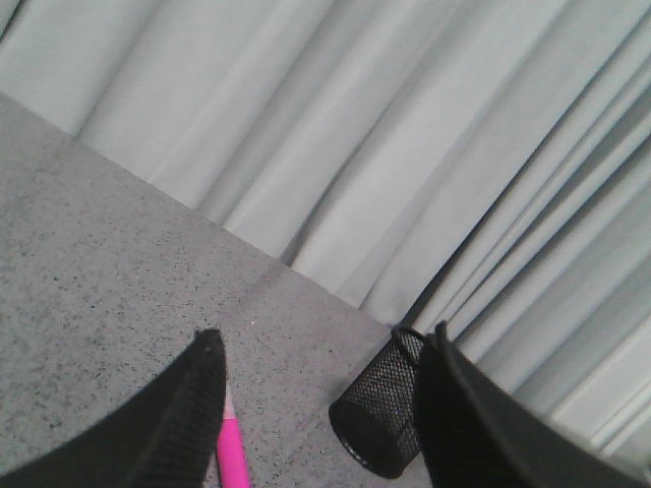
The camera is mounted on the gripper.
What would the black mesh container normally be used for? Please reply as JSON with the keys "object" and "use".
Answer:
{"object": "black mesh container", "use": "holding pens, pencils and other small desk items"}
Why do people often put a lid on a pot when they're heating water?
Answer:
A lid traps heat and steam, so the water boils faster and uses less energy.
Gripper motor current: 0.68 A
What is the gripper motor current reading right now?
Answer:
0.68 A
Given 14 centimeters, is the pen located at [231, 455] nearer the camera than that?
Answer:
nope
What's the camera depth reading for the bin located at [380, 419]? Tell me briefly.
Answer:
Somewhere near 42.0 centimeters.
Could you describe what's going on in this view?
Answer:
A speckled grey surface stretches out in front of a pale, pleated curtain, all seen at a tilt. A black mesh cup stands on the right, and a bright pink, pen-like object lies nearer the camera. Two dark gripper fingers reach in from the bottom of the picture.
